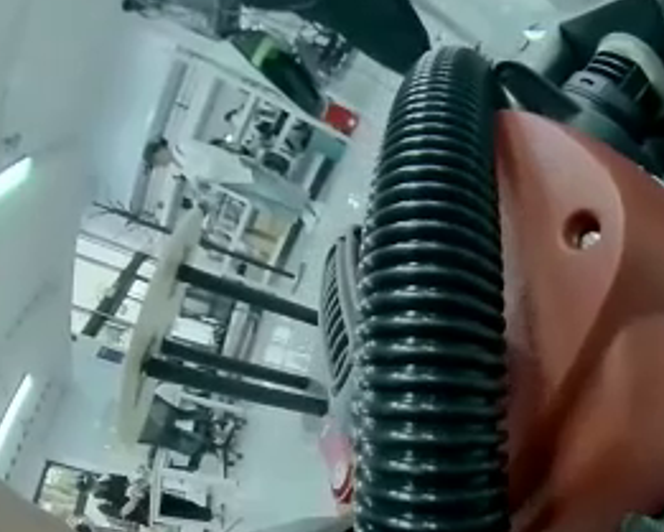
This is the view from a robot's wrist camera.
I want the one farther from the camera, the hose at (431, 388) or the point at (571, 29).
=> the point at (571, 29)
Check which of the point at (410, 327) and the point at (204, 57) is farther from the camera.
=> the point at (204, 57)
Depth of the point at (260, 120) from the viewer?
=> 4.04 m
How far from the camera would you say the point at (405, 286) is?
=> 0.10 m
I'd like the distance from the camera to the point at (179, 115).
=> 4.07 m
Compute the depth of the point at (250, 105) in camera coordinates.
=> 3.96 m
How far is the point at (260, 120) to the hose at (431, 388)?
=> 4.29 m
